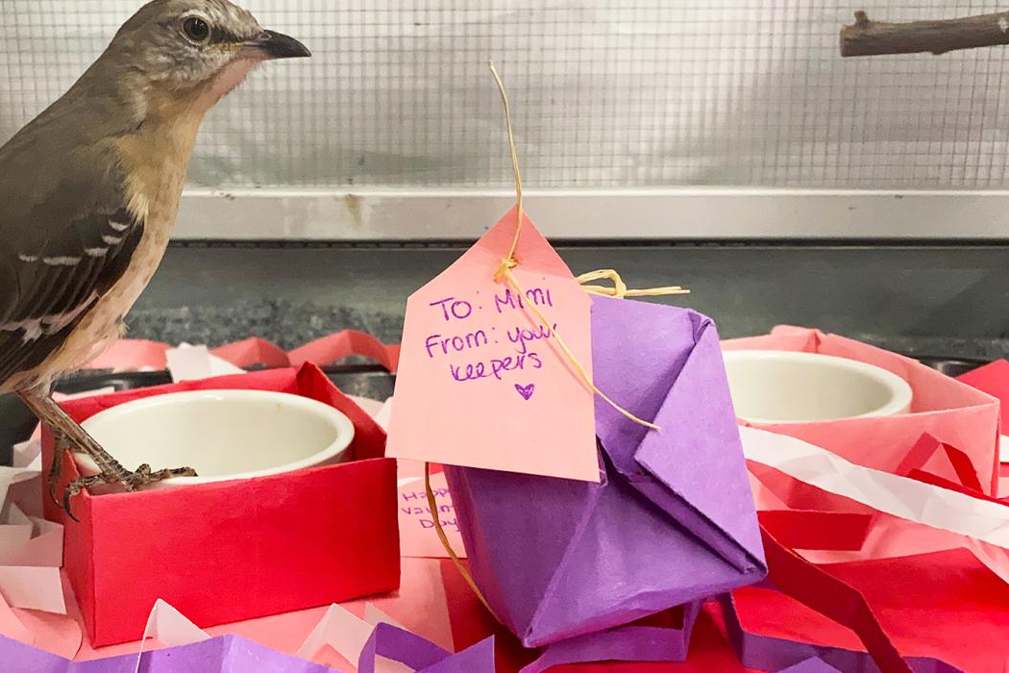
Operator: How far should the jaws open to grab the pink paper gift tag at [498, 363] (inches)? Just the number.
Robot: 1.9
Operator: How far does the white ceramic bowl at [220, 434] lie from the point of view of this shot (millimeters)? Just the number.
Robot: 488
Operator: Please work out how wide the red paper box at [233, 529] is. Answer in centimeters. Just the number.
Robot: 9.5
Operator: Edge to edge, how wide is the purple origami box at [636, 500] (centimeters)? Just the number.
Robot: 8.3
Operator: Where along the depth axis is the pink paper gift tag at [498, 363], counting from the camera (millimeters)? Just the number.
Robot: 366
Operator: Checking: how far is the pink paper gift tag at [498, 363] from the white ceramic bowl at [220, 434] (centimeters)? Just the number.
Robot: 14.9
